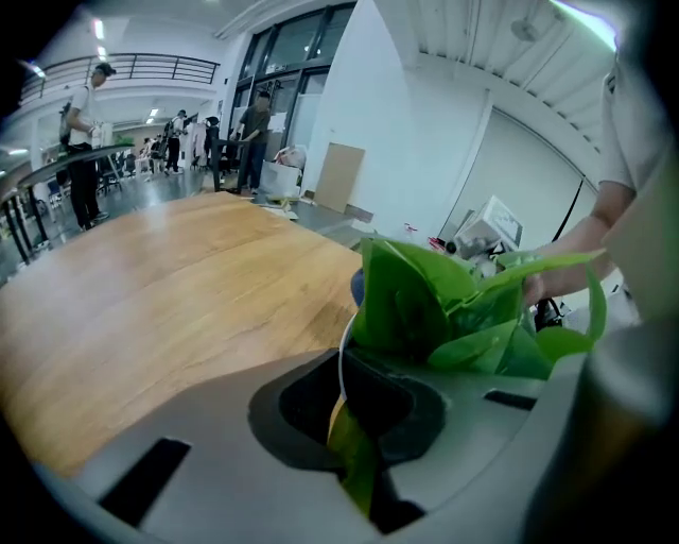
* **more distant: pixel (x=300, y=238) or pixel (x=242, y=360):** Pixel (x=300, y=238).
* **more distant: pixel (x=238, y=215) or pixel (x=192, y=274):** Pixel (x=238, y=215).
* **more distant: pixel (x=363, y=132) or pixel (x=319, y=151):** Pixel (x=319, y=151).
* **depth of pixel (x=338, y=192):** 2431mm.
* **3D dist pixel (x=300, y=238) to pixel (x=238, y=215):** 233mm.
